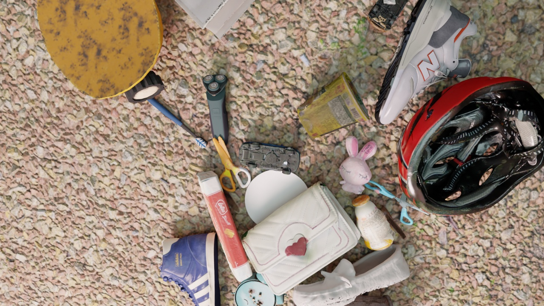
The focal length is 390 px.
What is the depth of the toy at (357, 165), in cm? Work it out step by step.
Opposite edges: (370, 141), (357, 194)
Real size across the line of sight ≈ 10.6 cm
Size in the image = √((370 − 357)² + (194 − 141)²) = 55 px
Distance = focal length × real size / size in the image = 390 × 10.6 / 55 = 75.2 cm
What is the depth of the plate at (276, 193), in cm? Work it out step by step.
Opposite edges: (247, 213), (299, 177)
Real size across the line of sight ≈ 13.0 cm
Size in the image = √((299 − 247)² + (213 − 177)²) = 63 px
Distance = focal length × real size / size in the image = 390 × 13.0 / 63 = 80.5 cm
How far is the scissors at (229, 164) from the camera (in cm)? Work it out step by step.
Opposite edges: (218, 136), (235, 190)
Real size across the line of sight ≈ 11.3 cm
Size in the image = √((235 − 218)² + (190 − 136)²) = 57 px
Distance = focal length × real size / size in the image = 390 × 11.3 / 57 = 77.3 cm
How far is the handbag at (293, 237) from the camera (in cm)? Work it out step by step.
Opposite edges: (253, 268), (343, 208)
Real size across the line of sight ≈ 20.8 cm
Size in the image = √((343 − 253)² + (268 − 208)²) = 108 px
Distance = focal length × real size / size in the image = 390 × 20.8 / 108 = 75.1 cm
